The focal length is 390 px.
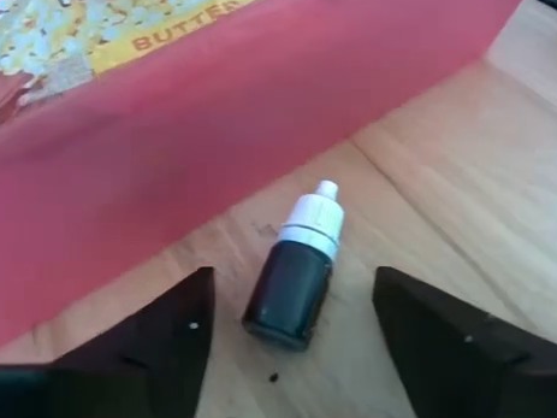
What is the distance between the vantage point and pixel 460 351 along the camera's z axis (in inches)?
2.78

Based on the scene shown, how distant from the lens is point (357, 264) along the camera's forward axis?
0.113 metres

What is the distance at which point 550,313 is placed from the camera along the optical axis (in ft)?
0.343

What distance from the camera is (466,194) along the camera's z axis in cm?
12.3

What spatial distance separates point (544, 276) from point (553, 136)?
0.166ft

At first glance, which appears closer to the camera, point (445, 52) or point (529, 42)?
point (445, 52)

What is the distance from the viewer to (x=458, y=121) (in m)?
0.136

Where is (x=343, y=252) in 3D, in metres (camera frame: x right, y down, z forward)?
(0.019, 0.013, 0.115)

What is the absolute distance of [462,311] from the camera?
0.258 feet

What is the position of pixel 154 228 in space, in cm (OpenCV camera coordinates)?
(-3.4, 0.5, 10.5)

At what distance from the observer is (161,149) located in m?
0.082

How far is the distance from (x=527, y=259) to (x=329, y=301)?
0.057 meters

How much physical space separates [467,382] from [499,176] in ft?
0.256

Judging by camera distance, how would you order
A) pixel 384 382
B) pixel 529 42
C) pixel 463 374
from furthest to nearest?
pixel 529 42 > pixel 384 382 > pixel 463 374

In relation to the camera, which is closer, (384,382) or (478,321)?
(478,321)

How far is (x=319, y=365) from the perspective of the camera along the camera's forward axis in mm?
100

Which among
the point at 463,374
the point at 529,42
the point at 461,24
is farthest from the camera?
the point at 529,42

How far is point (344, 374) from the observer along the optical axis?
9.9 cm

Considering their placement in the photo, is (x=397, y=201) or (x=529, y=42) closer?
(x=397, y=201)

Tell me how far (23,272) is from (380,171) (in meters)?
0.104

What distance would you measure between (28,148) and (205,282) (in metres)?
0.048

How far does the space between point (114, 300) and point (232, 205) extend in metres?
0.045

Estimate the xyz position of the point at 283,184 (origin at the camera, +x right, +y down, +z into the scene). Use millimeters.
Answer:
(1, -8, 127)
